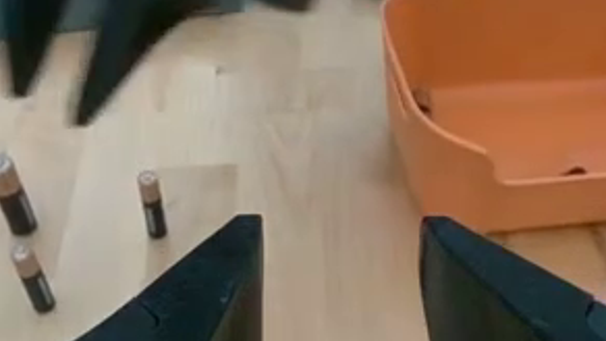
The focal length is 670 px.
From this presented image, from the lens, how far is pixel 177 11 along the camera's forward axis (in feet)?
0.920

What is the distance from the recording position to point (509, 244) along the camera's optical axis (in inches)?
14.12

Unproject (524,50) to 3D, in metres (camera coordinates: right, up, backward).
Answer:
(0.141, 0.076, -0.428)

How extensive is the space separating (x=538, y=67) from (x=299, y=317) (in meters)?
0.233

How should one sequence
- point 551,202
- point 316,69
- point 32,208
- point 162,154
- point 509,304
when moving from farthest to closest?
point 316,69, point 162,154, point 32,208, point 551,202, point 509,304

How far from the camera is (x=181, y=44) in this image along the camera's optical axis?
0.487 metres

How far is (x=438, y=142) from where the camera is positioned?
0.313 meters

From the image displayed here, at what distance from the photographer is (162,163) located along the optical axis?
1.319ft

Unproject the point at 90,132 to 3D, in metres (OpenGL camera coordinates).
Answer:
(-0.134, 0.024, -0.421)

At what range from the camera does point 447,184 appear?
0.332 meters

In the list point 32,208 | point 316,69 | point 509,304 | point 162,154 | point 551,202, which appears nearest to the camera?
point 509,304

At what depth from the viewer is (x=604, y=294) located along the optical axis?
13.26 inches

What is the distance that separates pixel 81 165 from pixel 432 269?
0.336m

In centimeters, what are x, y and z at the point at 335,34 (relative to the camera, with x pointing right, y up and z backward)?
(2.4, 10.1, -49.6)

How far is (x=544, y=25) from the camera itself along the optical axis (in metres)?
0.418

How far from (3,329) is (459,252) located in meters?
0.291

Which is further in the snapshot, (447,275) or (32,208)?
(32,208)

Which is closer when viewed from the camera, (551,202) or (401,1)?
(551,202)

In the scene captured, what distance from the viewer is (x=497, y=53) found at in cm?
42.6

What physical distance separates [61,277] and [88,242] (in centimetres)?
2.4

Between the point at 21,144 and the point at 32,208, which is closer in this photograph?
the point at 32,208

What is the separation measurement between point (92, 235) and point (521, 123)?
266 millimetres

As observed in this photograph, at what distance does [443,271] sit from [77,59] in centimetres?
43.1
